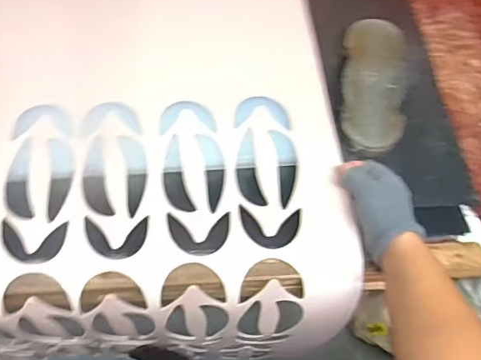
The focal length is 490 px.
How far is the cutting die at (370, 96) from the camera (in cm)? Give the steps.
Endpoints: (376, 19), (373, 157)
Physical size ≈ 17.4 cm
Apparent size = sqrt((376 - 373)^2 + (157 - 19)^2) = 138 px
Distance from the camera = focal length * physical size / apparent size = 490 * 17.4 / 138 = 61.8 cm
